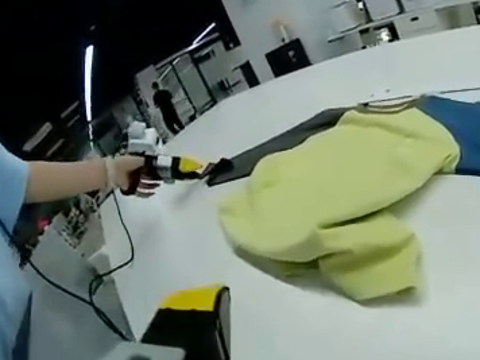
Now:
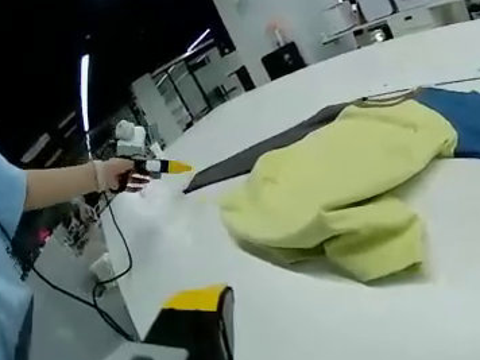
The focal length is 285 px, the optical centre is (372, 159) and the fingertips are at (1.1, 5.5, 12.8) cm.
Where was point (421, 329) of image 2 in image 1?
[413, 352]
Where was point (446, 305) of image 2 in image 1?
[440, 329]
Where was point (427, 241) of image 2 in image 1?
[423, 262]
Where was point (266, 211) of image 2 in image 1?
[263, 219]
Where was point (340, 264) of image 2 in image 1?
[334, 281]
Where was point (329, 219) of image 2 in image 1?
[324, 236]
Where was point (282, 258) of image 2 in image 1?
[277, 269]
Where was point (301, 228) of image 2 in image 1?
[296, 243]
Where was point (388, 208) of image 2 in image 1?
[385, 226]
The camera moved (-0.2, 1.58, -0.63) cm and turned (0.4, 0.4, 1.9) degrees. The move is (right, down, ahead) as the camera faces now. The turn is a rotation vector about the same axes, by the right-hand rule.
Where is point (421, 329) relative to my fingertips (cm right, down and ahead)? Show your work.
In image 1: (413, 352)
Lens distortion: too large to triangulate
Estimated depth: about 15.6 cm
Right of the camera: about 3.1 cm
Down from the camera: about 10.8 cm
From the fingertips = (right, down, depth) - fingertips = (3.1, 10.8, 15.6) - (1.1, 5.5, 12.8) = (2.0, 5.3, 2.8) cm
Between the fingers? no
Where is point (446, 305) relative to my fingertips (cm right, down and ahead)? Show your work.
In image 1: (440, 329)
Lens distortion: too large to triangulate
Estimated depth: about 16.4 cm
Right of the camera: about 4.9 cm
Down from the camera: about 9.5 cm
From the fingertips = (right, down, depth) - fingertips = (4.9, 9.5, 16.4) - (1.1, 5.5, 12.8) = (3.8, 4.0, 3.6) cm
Between the fingers? no
